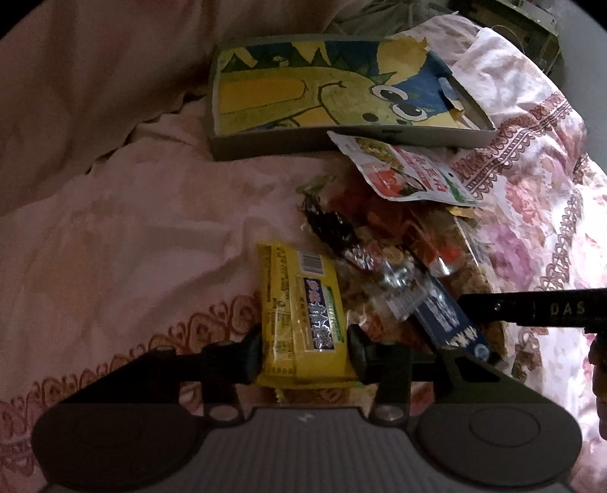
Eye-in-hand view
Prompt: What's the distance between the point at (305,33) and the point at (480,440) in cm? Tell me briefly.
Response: roughly 53.6 cm

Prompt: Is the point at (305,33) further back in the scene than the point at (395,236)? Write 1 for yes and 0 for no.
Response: 1

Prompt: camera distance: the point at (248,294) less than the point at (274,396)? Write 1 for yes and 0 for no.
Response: 0

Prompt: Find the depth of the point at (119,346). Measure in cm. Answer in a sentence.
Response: I'd estimate 15.4 cm.

